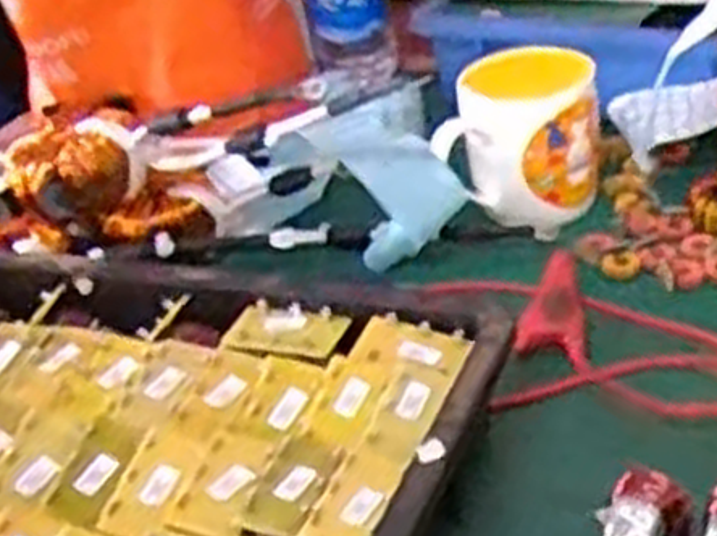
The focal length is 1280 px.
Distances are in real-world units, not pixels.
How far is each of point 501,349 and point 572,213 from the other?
22.8cm

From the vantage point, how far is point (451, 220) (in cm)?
78.3

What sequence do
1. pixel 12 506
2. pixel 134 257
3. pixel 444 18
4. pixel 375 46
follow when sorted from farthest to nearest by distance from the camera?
pixel 375 46 → pixel 444 18 → pixel 134 257 → pixel 12 506

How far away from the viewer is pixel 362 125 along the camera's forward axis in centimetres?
82.3

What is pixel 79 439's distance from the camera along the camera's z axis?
23.37 inches

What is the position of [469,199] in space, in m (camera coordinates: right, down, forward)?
(0.068, -0.042, 0.782)

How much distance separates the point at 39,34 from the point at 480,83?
1.053 feet

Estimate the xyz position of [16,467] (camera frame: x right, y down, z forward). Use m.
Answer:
(-0.150, 0.088, 0.586)

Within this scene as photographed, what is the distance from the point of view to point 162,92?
0.919m

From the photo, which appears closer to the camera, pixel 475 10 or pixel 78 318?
pixel 78 318

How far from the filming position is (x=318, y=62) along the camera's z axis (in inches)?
40.43

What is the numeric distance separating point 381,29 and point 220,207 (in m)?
0.272

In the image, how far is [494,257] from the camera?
0.761 meters

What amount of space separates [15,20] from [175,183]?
0.614ft

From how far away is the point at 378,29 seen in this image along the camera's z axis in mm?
1015

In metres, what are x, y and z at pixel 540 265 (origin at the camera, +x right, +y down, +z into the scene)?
(0.108, -0.001, 0.756)

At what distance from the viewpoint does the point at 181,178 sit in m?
0.821

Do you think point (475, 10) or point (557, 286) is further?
point (475, 10)

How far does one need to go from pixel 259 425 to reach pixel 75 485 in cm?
8.3

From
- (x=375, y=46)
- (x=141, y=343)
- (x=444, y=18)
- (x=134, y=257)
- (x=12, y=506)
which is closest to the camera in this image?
(x=12, y=506)

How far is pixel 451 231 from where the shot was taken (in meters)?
0.786

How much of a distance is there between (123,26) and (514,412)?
0.425 meters
